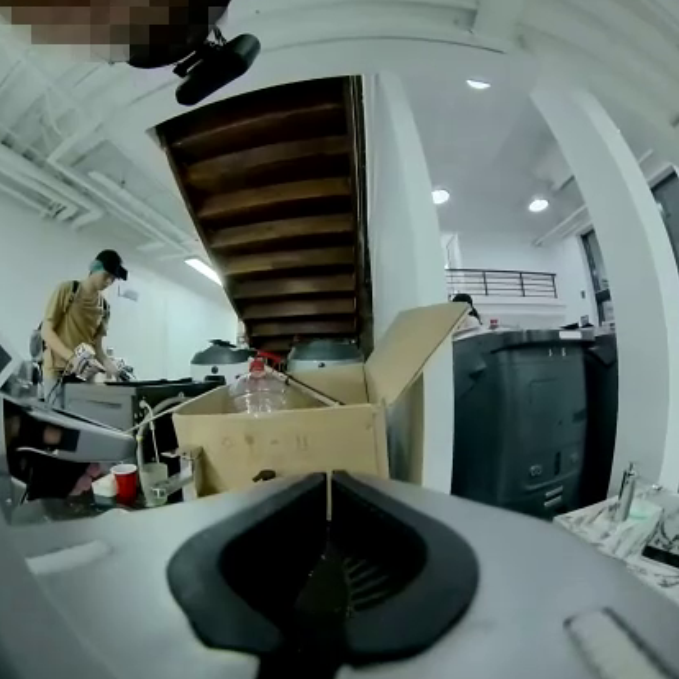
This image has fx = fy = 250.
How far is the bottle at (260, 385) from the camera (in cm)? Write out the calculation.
Physical size ~ 20.5 cm
Edges: (230, 390), (285, 382)
Size in pixels = sqrt((285 - 230)**2 + (390 - 382)**2) = 56 px
Distance = focal length * physical size / size in pixels = 250 * 20.5 / 56 = 91.5 cm
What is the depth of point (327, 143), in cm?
131.6
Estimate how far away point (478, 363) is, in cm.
79.3
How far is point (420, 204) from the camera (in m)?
0.749
